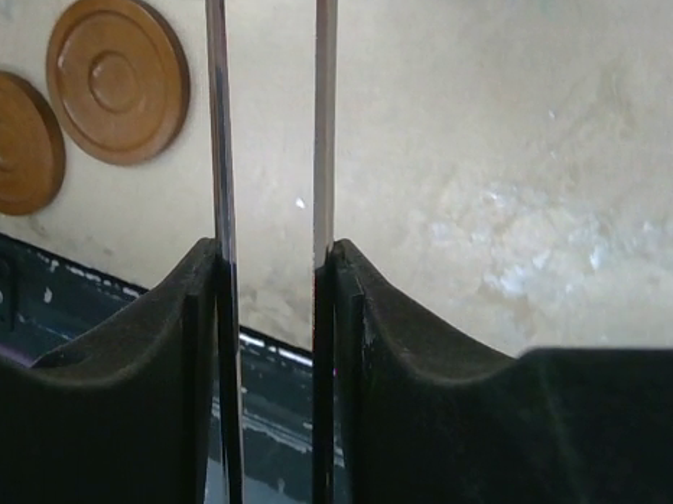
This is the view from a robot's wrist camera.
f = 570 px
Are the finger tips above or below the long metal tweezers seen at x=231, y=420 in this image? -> above
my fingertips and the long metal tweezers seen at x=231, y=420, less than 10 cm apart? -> yes
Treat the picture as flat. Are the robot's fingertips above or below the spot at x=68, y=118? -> below
